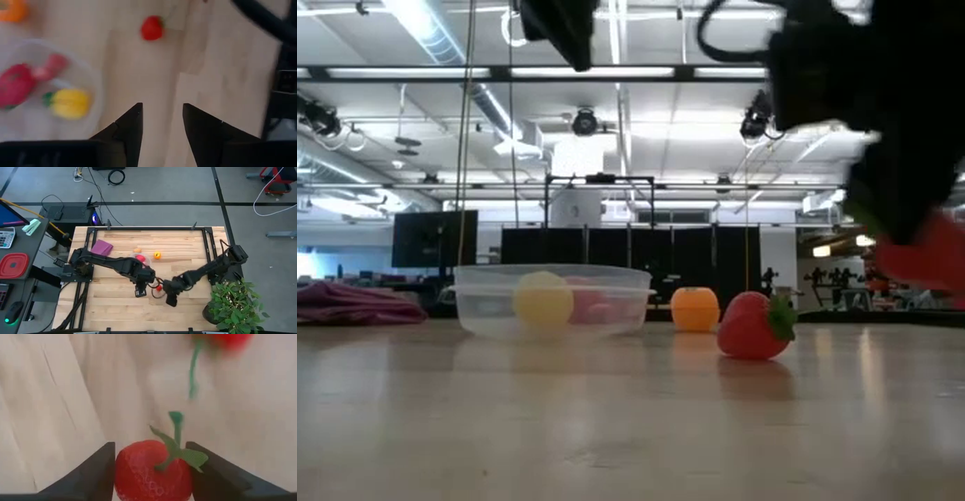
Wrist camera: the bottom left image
Depth of the held strawberry at (152,479) from the viewer? Reply in plain English. -> Around 90 mm.
For this image, determine the depth of the point at (144,412). Reply in plain English. -> Depth: 161 mm.
If I'm looking through this camera, how far away is the point at (254,458)? Reply in plain English. -> Somewhere near 146 mm.
How far is the point at (152,338) from where the picture was taken? Reply in plain English. -> Estimated at 150 mm.
Where along the depth axis is the point at (150,413), counting from the camera? Reply in plain English. -> That's 160 mm.
